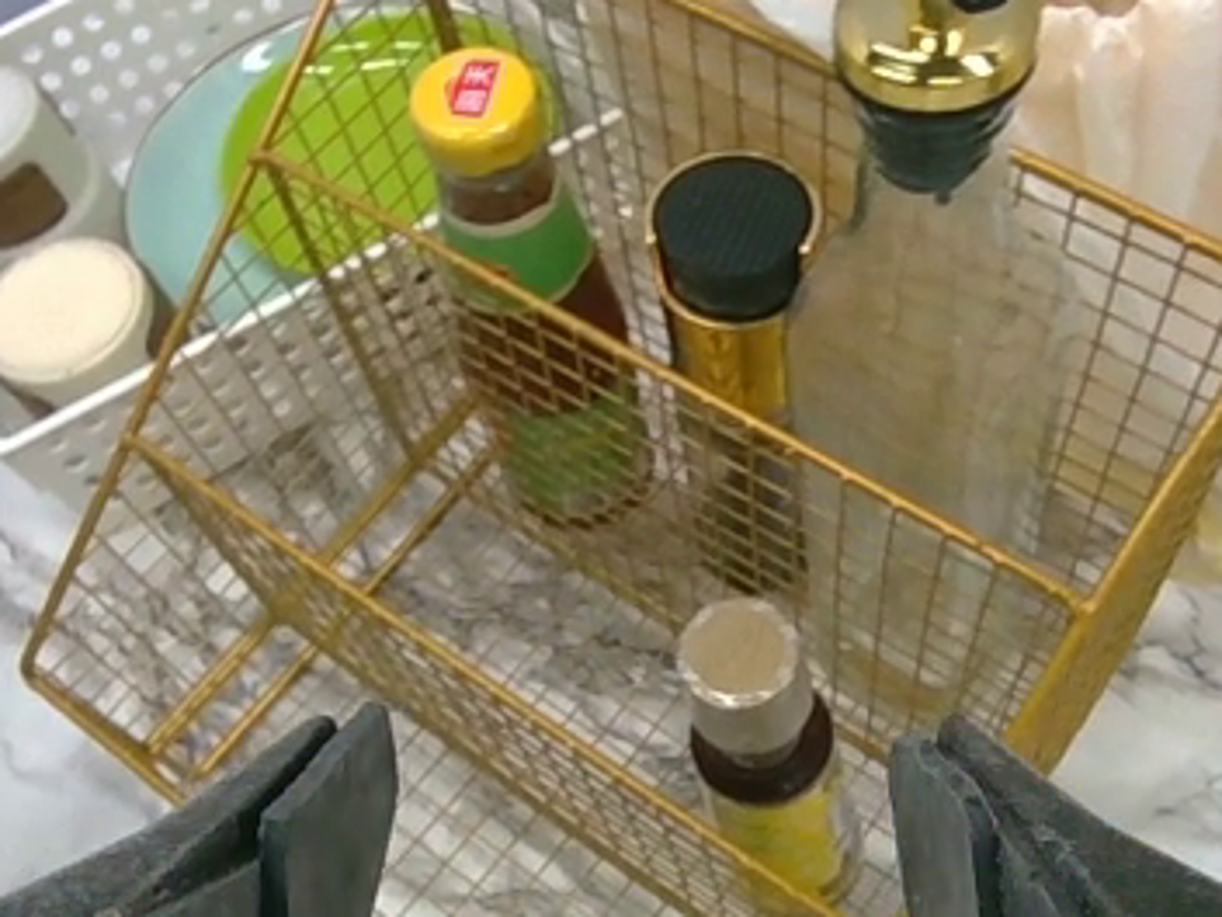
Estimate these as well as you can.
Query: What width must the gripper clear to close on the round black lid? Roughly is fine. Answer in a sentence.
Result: The estimated width of the round black lid is 36 millimetres.
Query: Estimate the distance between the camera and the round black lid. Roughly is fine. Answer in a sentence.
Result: From where the picture was taken, the round black lid is about 331 millimetres away.
